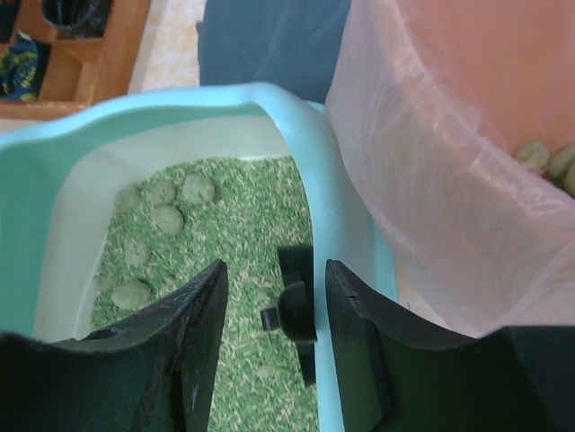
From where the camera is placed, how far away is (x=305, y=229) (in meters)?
0.33

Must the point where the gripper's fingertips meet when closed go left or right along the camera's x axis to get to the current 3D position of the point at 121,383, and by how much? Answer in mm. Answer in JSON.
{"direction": "left", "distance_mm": 21}

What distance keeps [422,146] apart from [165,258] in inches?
13.13

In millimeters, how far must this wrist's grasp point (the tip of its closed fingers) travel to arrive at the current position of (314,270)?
44

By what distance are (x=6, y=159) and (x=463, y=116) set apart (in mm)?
318

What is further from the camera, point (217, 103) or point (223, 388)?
point (223, 388)

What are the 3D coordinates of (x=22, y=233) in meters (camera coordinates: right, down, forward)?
(-0.227, 0.012, 0.298)

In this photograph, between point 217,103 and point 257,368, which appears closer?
point 217,103

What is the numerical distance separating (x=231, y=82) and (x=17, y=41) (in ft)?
1.04

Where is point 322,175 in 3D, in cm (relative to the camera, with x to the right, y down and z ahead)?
(1.9, -2.3, 18.7)

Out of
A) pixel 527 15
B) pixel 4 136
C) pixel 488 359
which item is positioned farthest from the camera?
pixel 4 136

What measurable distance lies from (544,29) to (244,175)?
265 mm

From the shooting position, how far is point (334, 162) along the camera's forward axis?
0.630 feet

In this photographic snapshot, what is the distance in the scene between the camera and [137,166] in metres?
0.39

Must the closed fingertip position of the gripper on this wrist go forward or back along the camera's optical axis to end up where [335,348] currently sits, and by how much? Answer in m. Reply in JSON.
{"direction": "back", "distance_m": 0.026}

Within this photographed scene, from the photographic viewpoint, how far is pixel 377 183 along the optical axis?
0.14 m

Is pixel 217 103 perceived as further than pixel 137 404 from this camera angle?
Yes

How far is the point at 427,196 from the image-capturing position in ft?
0.38

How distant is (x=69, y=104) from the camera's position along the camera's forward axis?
42.5 centimetres

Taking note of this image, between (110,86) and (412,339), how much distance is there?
484mm

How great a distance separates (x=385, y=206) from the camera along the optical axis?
15.1 centimetres

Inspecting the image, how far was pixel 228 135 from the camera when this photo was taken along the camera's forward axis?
33.4cm

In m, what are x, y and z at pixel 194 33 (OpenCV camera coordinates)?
(-0.120, -0.239, 0.451)

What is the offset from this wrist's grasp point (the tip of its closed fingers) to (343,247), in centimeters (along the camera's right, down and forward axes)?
(3.4, -0.5, 4.1)

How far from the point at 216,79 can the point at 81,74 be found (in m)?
0.24

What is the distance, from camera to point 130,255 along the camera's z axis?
0.39m

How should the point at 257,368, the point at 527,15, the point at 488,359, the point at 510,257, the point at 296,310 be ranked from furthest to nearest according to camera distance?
1. the point at 257,368
2. the point at 527,15
3. the point at 296,310
4. the point at 510,257
5. the point at 488,359
